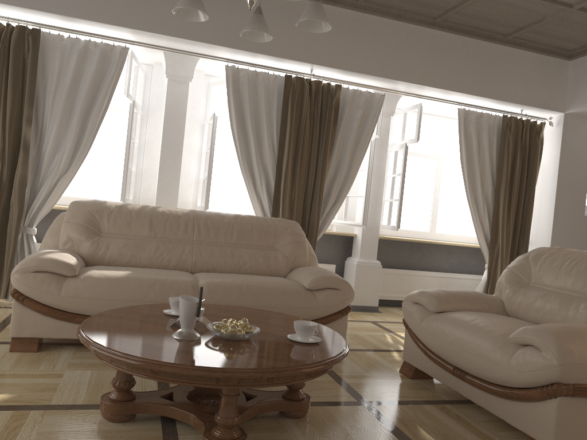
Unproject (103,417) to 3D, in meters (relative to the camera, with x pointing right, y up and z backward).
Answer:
(-0.79, -0.82, -2.11)

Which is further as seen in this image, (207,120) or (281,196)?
(207,120)

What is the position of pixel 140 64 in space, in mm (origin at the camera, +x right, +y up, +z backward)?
(-1454, 1482, -4839)

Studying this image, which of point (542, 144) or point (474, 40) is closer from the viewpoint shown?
point (474, 40)

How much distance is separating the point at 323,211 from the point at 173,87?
182 cm

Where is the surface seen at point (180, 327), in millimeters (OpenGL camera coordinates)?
(-494, -469, -2218)

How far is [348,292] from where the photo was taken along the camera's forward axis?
344cm

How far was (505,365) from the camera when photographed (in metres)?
2.31

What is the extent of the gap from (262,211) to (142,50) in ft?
6.05

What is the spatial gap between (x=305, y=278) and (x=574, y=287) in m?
1.61

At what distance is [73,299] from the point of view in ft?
9.58

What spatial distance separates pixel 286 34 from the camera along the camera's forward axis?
4484 mm

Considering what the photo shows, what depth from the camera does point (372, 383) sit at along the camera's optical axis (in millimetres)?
2962

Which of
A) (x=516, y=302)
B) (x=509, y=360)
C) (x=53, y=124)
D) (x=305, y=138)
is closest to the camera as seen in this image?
(x=509, y=360)

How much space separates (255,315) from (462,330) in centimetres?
109

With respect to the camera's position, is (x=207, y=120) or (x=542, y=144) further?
(x=542, y=144)

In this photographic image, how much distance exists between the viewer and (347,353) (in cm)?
213

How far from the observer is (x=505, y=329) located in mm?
2522

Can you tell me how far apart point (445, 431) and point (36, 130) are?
3.72 m

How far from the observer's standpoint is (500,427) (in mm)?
2484

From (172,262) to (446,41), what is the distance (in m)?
3.39

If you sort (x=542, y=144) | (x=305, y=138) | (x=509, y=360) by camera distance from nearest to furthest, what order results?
(x=509, y=360)
(x=305, y=138)
(x=542, y=144)

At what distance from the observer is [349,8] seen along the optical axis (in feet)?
15.2
